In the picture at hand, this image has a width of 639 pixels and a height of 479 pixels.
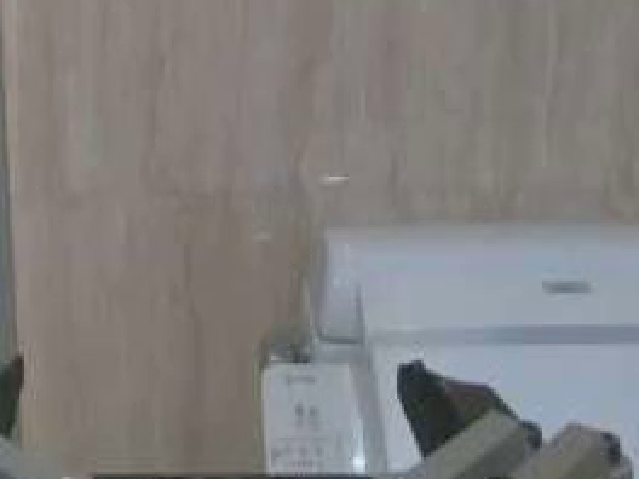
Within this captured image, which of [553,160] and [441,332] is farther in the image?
[553,160]

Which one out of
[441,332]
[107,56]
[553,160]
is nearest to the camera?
[441,332]

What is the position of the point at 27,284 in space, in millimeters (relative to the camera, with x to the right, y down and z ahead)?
(-373, 44, 954)

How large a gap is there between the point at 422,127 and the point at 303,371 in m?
0.335

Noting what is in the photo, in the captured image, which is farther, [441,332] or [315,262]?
[315,262]

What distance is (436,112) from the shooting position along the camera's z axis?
99.7 centimetres

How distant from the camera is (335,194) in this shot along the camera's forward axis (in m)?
0.997

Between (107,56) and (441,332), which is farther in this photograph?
(107,56)

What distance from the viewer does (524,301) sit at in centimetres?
76.9

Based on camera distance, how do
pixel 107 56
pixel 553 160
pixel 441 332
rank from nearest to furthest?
pixel 441 332, pixel 107 56, pixel 553 160

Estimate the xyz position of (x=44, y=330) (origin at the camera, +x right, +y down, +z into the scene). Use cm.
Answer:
(-35.2, 8.7, 96.1)

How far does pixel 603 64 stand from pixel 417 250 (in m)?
0.336

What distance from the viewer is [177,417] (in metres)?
0.997

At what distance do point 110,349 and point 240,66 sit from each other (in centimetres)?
31.5

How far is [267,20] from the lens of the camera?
37.03 inches

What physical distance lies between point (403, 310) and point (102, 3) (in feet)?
1.489

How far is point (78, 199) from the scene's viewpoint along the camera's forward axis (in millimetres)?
946

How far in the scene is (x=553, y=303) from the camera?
764 mm

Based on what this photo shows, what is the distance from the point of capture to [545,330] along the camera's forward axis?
0.729 meters

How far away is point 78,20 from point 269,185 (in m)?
0.282

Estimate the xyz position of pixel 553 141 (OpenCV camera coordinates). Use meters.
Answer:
(0.279, -0.095, 1.026)

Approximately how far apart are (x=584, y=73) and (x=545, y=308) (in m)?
0.348

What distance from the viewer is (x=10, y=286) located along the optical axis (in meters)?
0.952
